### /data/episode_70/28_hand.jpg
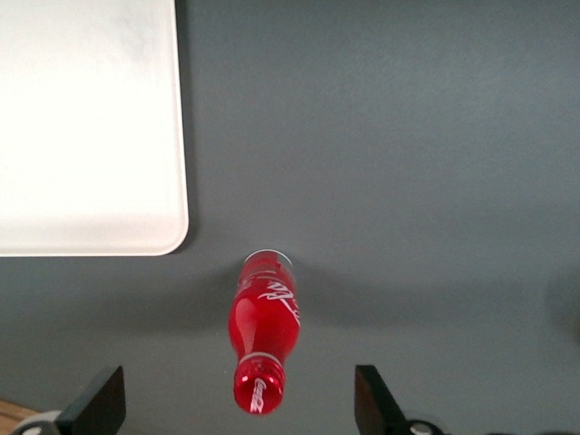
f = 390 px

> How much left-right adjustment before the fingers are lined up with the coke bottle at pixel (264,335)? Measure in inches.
0.5 right
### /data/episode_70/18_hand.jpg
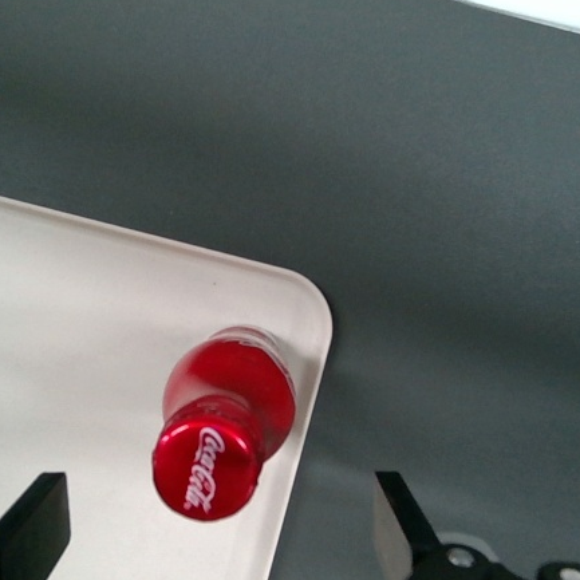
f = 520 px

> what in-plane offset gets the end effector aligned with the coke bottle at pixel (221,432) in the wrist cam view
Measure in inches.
0.1 right; 0.9 up
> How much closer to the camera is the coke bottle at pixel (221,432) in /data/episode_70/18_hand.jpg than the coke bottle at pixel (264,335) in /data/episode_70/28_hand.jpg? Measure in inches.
4.5
